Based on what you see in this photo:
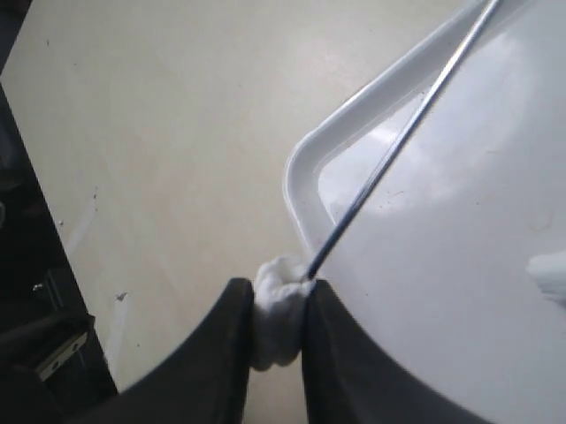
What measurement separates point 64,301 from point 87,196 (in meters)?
0.103

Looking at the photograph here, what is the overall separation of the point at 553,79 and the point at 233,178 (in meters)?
0.193

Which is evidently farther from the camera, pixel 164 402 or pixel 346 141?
pixel 346 141

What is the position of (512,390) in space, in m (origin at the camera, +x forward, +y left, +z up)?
(0.176, -0.092, -0.079)

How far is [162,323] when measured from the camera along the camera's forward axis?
1.079ft

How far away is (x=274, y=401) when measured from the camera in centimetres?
25.2

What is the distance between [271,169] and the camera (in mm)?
282

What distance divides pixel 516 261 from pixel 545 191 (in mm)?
31

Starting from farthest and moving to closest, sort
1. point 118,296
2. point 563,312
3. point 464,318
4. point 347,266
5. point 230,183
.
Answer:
point 118,296, point 230,183, point 347,266, point 464,318, point 563,312

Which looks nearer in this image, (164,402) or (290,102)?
(164,402)

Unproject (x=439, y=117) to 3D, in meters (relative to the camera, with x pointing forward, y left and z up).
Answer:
(0.214, -0.077, 0.037)

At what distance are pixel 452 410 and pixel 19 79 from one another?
71.5 centimetres

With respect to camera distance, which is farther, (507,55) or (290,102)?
(290,102)

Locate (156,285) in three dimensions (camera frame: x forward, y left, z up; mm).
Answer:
(341, 98, -72)

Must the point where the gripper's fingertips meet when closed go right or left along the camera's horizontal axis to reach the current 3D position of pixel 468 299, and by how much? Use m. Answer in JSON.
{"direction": "right", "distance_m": 0.082}

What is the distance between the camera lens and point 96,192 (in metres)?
0.428

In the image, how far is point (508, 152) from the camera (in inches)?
7.51

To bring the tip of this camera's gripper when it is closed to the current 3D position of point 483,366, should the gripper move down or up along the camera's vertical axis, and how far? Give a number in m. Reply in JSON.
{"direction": "down", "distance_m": 0.041}

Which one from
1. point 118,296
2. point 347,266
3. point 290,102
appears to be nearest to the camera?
point 347,266

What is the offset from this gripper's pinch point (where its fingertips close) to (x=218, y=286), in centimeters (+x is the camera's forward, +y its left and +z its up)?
(17.6, 4.2, -3.1)

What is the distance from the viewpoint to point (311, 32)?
0.916 feet

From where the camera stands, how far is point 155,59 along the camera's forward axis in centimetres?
39.8

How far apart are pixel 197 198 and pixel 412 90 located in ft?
0.572

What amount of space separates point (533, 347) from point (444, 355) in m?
0.036

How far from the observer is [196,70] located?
0.354 meters

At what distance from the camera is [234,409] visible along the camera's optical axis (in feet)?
0.246

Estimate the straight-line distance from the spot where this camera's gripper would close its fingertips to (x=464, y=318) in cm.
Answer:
11.0
